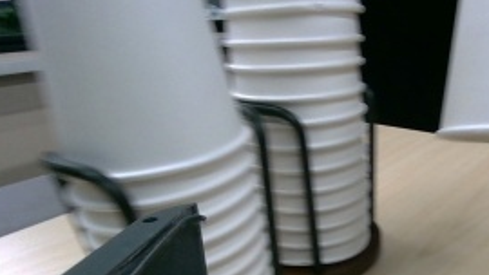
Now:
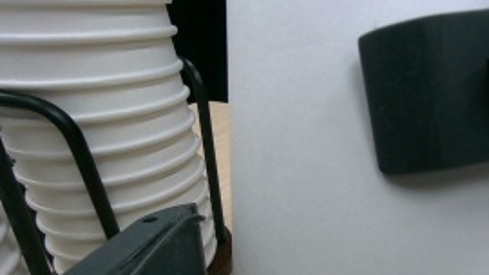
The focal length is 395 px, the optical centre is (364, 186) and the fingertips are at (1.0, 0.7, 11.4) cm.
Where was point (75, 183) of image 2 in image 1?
[297, 170]
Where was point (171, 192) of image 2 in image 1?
[350, 183]
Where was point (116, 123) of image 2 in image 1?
[323, 127]
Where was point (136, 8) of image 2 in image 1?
[343, 45]
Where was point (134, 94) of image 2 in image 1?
[336, 107]
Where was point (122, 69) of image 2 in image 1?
[331, 88]
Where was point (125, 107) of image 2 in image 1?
[330, 116]
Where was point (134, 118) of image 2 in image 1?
[334, 124]
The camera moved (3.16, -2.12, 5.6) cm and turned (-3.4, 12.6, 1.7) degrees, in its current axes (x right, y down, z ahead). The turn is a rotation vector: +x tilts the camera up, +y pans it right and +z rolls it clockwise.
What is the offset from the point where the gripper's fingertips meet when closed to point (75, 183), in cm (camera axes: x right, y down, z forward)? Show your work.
Match in image 1: (297, 170)
Lens distortion: small
With the camera's turn undone = (297, 170) rotated by (3.4, -12.6, -1.7) degrees = (201, 148)
Parallax in x = 201 - 75 = 126 px
Pixels from centre = 201 - 364 = -163 px
Depth = (focal length * move right - pixels from centre * move ahead) / parallax = (395 * 3.16 - (-163) * 5.6) / 126 = (1248.2 - (-912.8)) / 126 = 2161 / 126 = 17.2 cm
Right of the camera ≈ -12.8 cm
Down from the camera ≈ -0.1 cm
Offset = (right, down, depth) - fingertips = (-12.8, -0.1, 17.2) - (1.0, 0.7, 11.4) = (-13.8, -0.8, 5.8) cm
Between the fingers? no
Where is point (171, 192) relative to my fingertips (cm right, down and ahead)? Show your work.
Match in image 1: (350, 183)
Lens distortion: small
With the camera's turn undone = (350, 183) rotated by (3.4, -12.6, -1.7) degrees = (260, 161)
Parallax in x = 260 - 171 = 89 px
Pixels from centre = 260 - 364 = -104 px
Depth = (focal length * move right - pixels from centre * move ahead) / parallax = (395 * 3.16 - (-104) * 5.6) / 89 = (1248.2 - (-582.4)) / 89 = 1830.6 / 89 = 20.6 cm
Right of the camera = (x - centre x) * depth / focal length = (171 - 364) * 20.6 / 395 = -10.1 cm
Down from the camera = (y - centre y) * depth / focal length = (192 - 186) * 20.6 / 395 = 0.3 cm
Offset = (right, down, depth) - fingertips = (-10.1, 0.3, 20.6) - (1.0, 0.7, 11.4) = (-11.1, -0.4, 9.2) cm
Between the fingers? no
